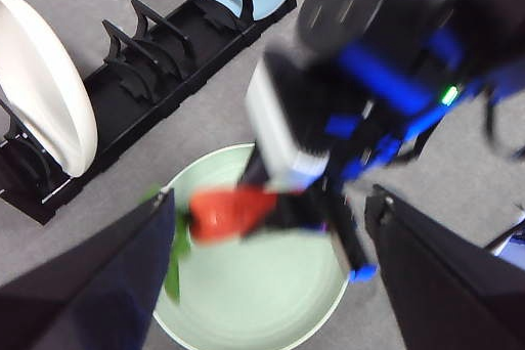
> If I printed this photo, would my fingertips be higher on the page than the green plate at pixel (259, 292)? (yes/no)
Yes.
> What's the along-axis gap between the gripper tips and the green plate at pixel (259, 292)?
Still 0.225 m.
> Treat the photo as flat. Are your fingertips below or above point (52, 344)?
In the photo, the fingertips are above point (52, 344).
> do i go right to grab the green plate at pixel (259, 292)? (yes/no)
No.
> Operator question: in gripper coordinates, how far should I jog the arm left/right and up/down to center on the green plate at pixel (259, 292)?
Go 0.012 m left and 0.235 m down.
